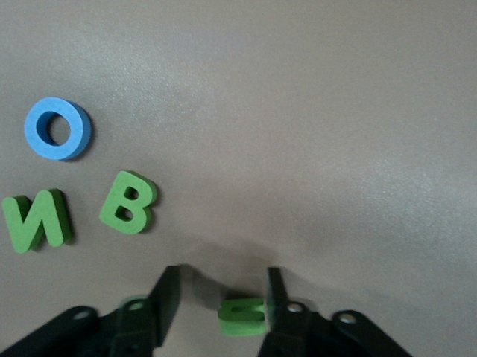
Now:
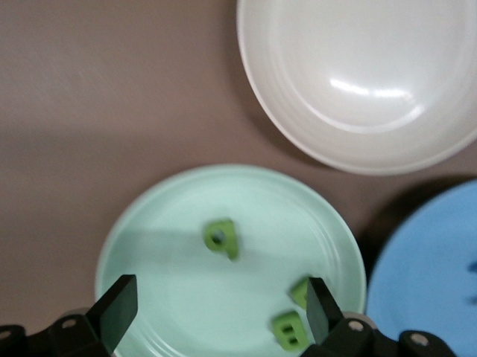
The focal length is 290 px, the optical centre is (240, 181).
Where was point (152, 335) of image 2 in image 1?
out of view
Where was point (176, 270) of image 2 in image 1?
out of view
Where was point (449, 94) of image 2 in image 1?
out of view
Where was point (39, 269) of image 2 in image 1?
out of view
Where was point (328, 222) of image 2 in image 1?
out of view
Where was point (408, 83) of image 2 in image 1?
out of view
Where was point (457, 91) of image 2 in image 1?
out of view
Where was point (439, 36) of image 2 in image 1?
out of view
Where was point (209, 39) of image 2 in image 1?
out of view
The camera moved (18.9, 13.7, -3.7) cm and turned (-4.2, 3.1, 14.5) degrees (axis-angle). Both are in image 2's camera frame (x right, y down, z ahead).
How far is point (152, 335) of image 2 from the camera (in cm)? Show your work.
In image 1: out of view, so can't triangulate
Depth by eye: about 23.3 cm
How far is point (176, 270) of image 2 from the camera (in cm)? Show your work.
In image 1: out of view, so can't triangulate
Depth by eye: about 22.9 cm
